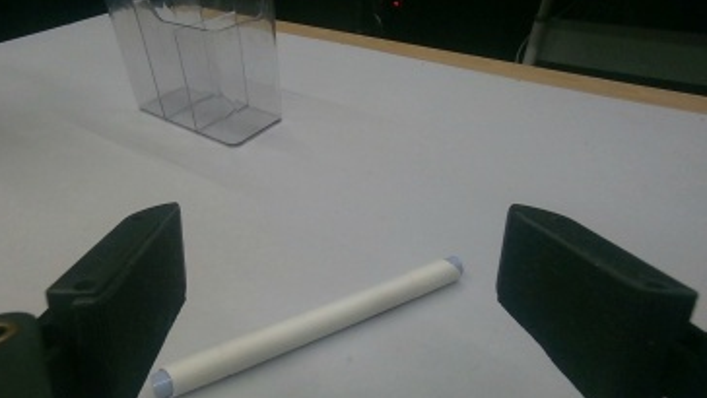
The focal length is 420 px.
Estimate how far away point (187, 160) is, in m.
0.307
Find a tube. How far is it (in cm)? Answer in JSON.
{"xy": [307, 327], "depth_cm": 17.8}
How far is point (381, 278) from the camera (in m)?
0.210
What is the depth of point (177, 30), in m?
0.284
